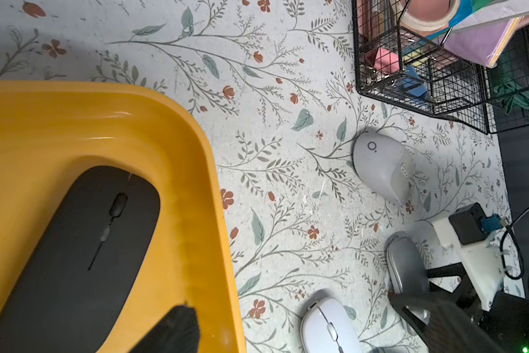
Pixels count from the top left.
Suppose I mirror this picture across its horizontal axis. Would the black mouse located at 69,295 then appear on the right or left? -> left
Starting at the black mouse located at 69,295 in the picture, which horizontal direction leads toward the white mouse located at 380,157, left or right? -> right
Of the statements the white mouse located at 380,157 is nearer or the black mouse located at 69,295 is nearer, regarding closeness to the lens, which one holds? -> the black mouse is nearer
Swinging the camera right or left would put the white mouse located at 380,157 farther from the centre of view. Which is it? -> left
